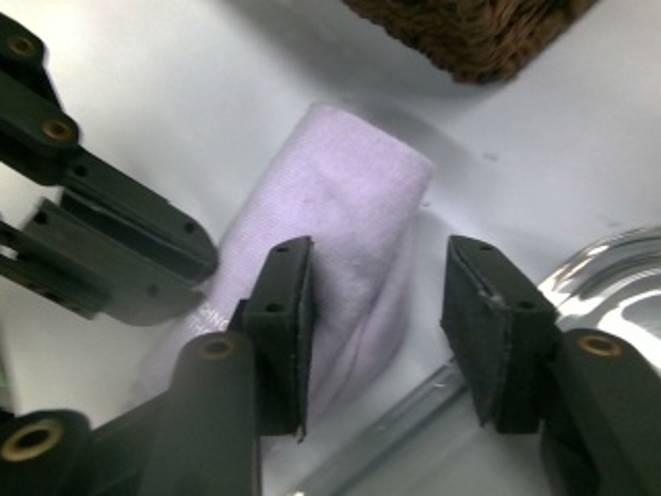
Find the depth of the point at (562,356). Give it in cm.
Its depth is about 6.6cm.
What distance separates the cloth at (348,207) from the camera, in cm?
Estimated at 9.1cm.
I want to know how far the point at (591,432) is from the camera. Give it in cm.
Around 5.4cm.
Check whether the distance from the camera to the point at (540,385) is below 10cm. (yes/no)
Yes
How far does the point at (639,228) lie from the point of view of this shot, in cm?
Roughly 10.2cm.
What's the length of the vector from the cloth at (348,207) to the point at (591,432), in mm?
It's about 56mm.
